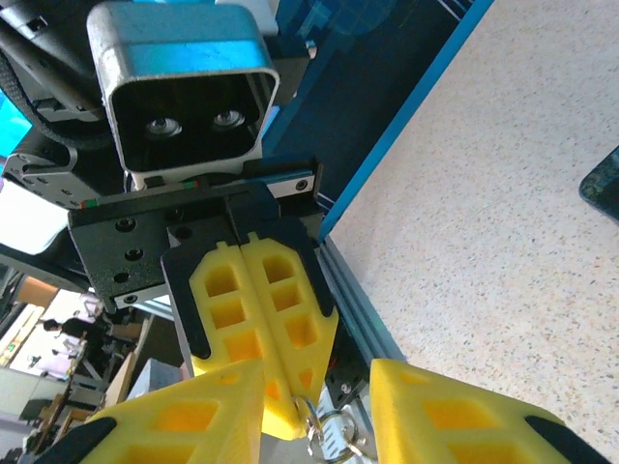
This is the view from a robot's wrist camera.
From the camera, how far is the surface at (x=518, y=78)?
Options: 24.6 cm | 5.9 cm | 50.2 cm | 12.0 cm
50.2 cm

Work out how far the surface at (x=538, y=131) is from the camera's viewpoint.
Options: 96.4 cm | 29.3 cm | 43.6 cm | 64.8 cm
43.6 cm

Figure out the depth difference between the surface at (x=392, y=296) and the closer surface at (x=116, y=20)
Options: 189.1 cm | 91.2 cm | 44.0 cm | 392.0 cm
44.0 cm

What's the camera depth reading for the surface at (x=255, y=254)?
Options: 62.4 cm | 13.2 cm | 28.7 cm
13.2 cm

